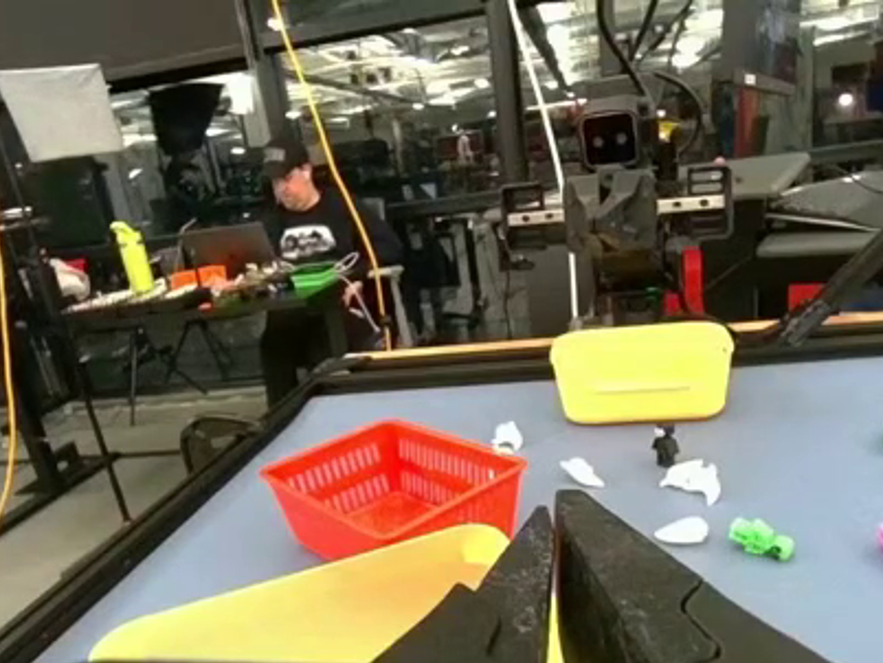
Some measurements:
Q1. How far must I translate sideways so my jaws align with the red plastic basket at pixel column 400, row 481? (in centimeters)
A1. Left 6.2 centimeters.

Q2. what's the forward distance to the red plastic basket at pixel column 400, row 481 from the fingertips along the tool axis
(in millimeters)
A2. 393 millimeters.

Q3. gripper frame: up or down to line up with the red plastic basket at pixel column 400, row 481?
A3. Down.

